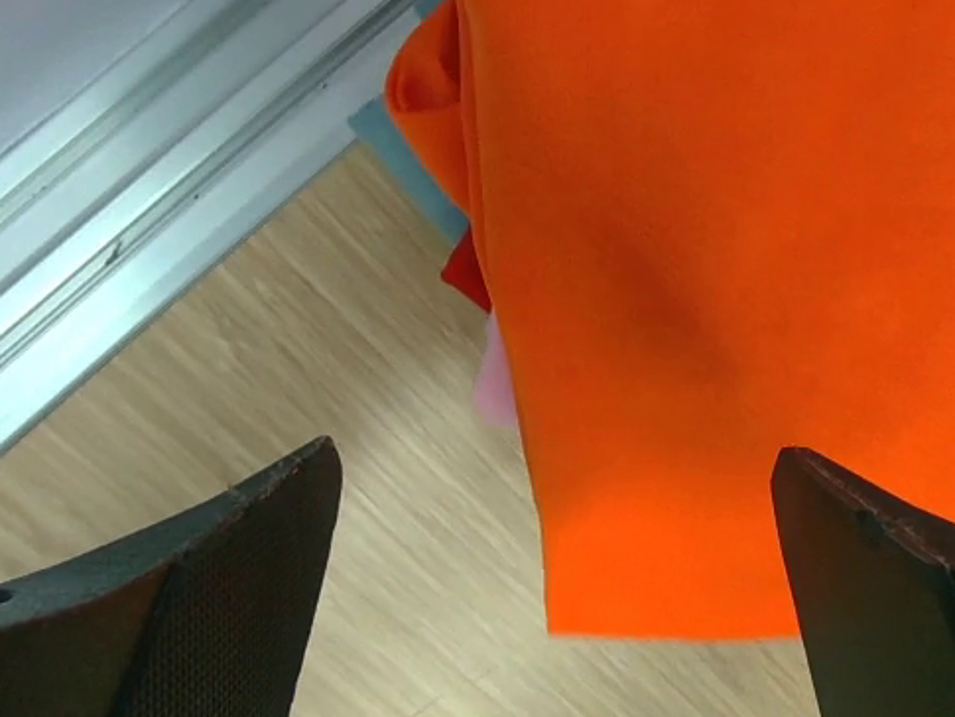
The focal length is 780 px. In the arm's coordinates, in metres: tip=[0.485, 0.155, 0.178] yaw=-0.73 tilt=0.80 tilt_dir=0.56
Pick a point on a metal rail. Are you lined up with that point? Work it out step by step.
Metal rail: pixel (128, 227)
Going straight down, the gripper lands at: (492, 404)
Offset right in the image ≈ -0.112 m
Offset up in the image ≈ 0.054 m
Image right, in the arm's axes = (cos(yaw), sin(yaw)) = (cos(-0.73), sin(-0.73)) = (0.745, -0.667)
Image up, in the arm's axes = (-sin(yaw), cos(yaw)) = (0.667, 0.745)
Move = offset right * image right + offset up * image up = -0.112 * (0.745, -0.667) + 0.054 * (0.667, 0.745) = (-0.047, 0.115) m
Goal = tip + move = (0.485, 0.155) + (-0.047, 0.115) = (0.438, 0.270) m
Distance to move = sqrt((-0.047)^2 + 0.115^2) = 0.124 m
Lined up (within 0.02 m)? 0.124 >= 0.02, so no
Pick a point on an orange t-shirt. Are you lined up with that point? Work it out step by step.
Orange t-shirt: pixel (835, 227)
Going straight down, the gripper lands at: (492, 404)
Offset right in the image ≈ 0.071 m
Offset up in the image ≈ 0.048 m
Image right, in the arm's axes = (cos(yaw), sin(yaw)) = (cos(-0.73), sin(-0.73)) = (0.745, -0.667)
Image up, in the arm's axes = (-sin(yaw), cos(yaw)) = (0.667, 0.745)
Move = offset right * image right + offset up * image up = 0.071 * (0.745, -0.667) + 0.048 * (0.667, 0.745) = (0.085, -0.012) m
Goal = tip + move = (0.485, 0.155) + (0.085, -0.012) = (0.570, 0.143) m
Distance to move = sqrt(0.085^2 + (-0.012)^2) = 0.086 m
Lined up (within 0.02 m)? 0.086 >= 0.02, so no
